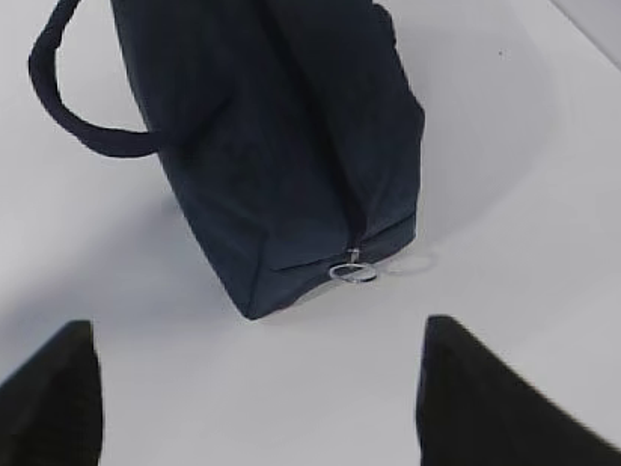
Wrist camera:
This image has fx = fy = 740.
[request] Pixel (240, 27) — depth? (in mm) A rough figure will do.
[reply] ~353 millimeters
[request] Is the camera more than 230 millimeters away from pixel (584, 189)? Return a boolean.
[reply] true
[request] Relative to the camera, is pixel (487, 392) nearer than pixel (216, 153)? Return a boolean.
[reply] true
